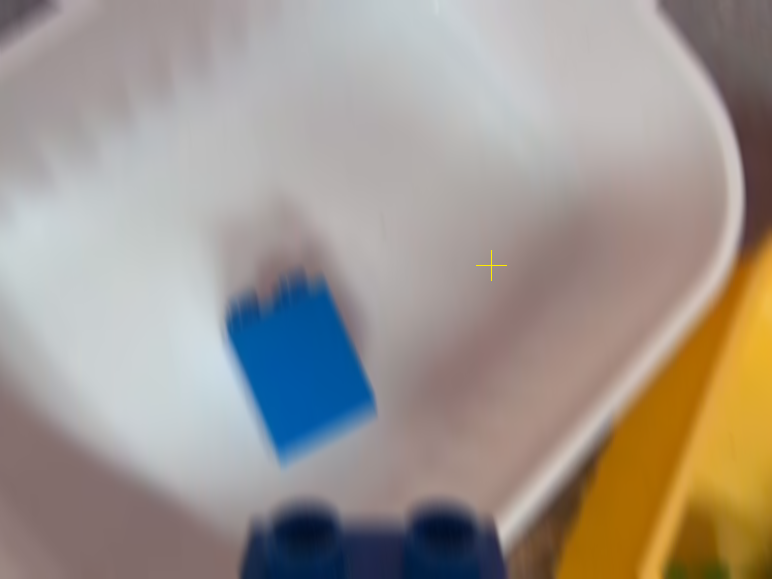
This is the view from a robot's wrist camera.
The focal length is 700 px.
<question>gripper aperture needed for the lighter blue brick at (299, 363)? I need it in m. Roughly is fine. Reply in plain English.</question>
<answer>0.03 meters, roughly.</answer>
